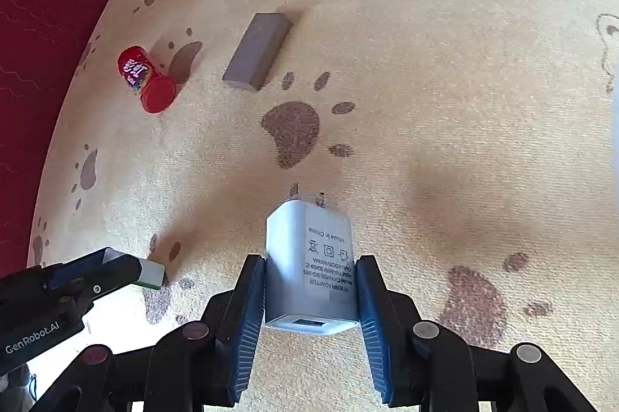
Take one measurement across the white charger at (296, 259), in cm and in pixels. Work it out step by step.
True size ≈ 2.7 cm
Endpoints: (266, 259), (353, 259)
Size in the image = 353 − 266 = 87 px
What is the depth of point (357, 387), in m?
0.155
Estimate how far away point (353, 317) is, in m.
0.099
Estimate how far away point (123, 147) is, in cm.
28.8
